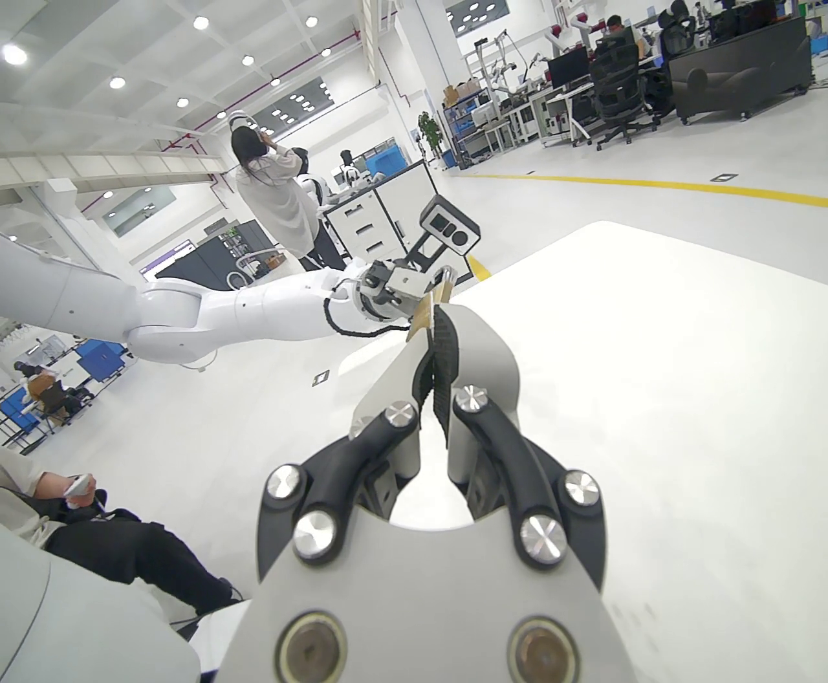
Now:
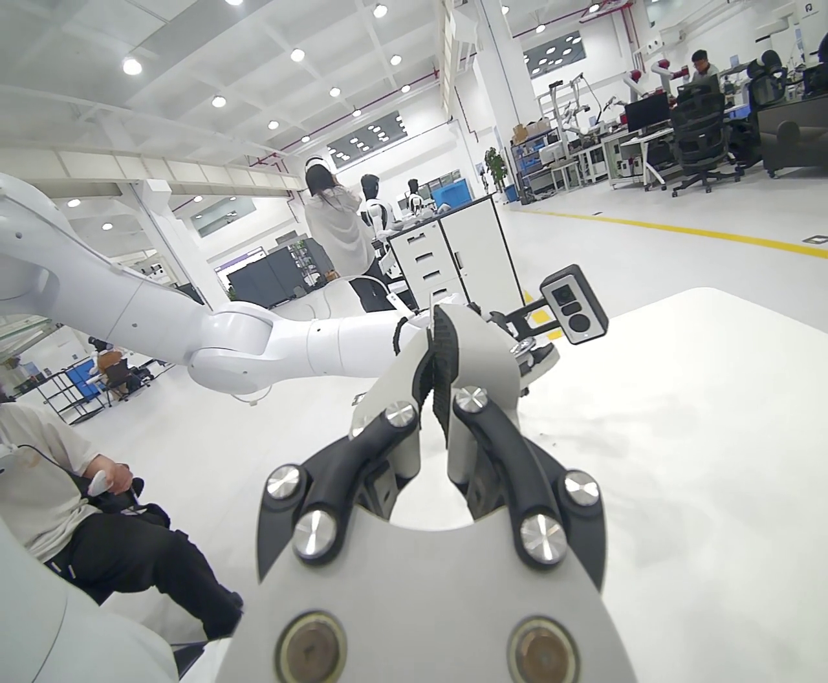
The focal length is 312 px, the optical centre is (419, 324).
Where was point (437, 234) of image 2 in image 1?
[375, 204]
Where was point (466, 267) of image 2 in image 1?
[407, 235]
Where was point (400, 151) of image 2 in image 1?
[328, 121]
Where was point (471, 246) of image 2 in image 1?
[411, 213]
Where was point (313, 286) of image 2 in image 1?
[254, 276]
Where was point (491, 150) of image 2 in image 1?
[424, 114]
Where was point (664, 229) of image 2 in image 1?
[589, 181]
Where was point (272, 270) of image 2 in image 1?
[205, 262]
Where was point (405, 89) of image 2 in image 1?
[326, 53]
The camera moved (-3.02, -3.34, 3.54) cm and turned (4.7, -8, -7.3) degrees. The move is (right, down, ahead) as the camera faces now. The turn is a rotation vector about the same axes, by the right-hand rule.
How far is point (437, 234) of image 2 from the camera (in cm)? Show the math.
Same point in image 1: (375, 204)
Lens distortion: small
Without the rotation = (375, 204) rotated by (-4.7, 8, 7.3) degrees = (433, 231)
Parallax in x = 433 - 437 = -4 px, too small to triangulate
Estimated depth ≈ 191.6 cm
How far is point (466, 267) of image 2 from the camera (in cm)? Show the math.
Same point in image 1: (407, 235)
Lens distortion: small
Without the rotation = (407, 235) rotated by (-4.7, 8, 7.3) degrees = (460, 264)
Parallax in x = 460 - 466 = -6 px, too small to triangulate
Estimated depth ≈ 197.6 cm
